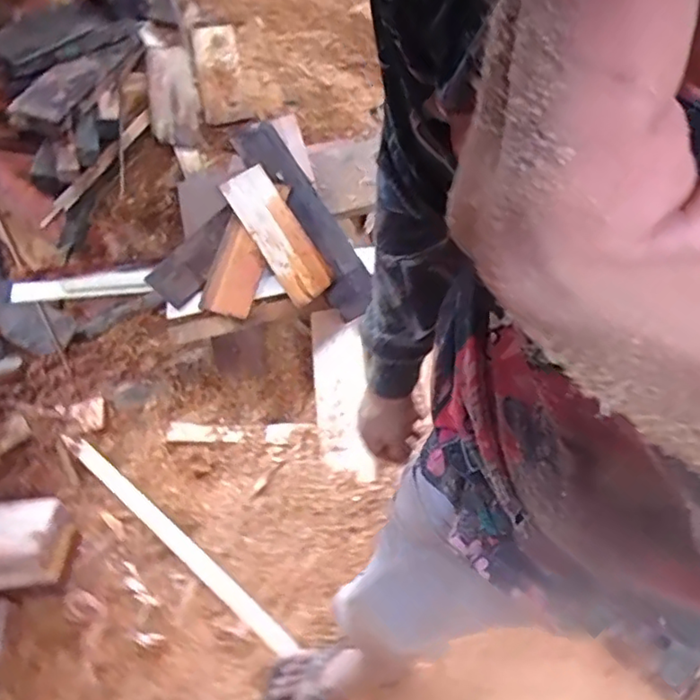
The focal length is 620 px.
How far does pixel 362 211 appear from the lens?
5.452 feet

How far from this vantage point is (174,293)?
149.2cm

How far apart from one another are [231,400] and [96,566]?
1.530 feet

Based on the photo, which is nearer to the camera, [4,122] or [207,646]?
[207,646]

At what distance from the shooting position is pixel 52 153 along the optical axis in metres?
1.578

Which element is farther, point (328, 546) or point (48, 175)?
point (48, 175)

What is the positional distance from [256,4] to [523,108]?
2.083m

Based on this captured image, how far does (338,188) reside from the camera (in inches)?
63.36

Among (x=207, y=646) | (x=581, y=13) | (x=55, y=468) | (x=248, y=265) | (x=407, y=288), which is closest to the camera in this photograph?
(x=581, y=13)

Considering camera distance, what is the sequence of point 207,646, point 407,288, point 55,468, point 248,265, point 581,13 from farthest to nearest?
1. point 248,265
2. point 55,468
3. point 207,646
4. point 407,288
5. point 581,13

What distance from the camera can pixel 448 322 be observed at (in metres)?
0.460

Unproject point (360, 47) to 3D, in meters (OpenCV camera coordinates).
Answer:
(0.030, -0.882, 1.794)

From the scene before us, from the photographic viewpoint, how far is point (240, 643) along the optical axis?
1171 millimetres

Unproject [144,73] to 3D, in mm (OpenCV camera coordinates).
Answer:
(-593, -800, 1781)

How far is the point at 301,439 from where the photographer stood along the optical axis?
1465mm

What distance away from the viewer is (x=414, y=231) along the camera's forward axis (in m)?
0.516

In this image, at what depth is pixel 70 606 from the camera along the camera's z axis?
3.911 feet

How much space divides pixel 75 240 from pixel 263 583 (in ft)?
3.284

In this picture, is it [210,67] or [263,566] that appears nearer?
[263,566]

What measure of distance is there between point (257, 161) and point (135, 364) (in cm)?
61.8

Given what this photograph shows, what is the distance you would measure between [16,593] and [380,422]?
0.896 meters

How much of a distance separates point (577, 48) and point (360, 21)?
6.479 ft

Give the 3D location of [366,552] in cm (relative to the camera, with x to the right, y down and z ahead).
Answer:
(3.4, 40.8, 124.3)
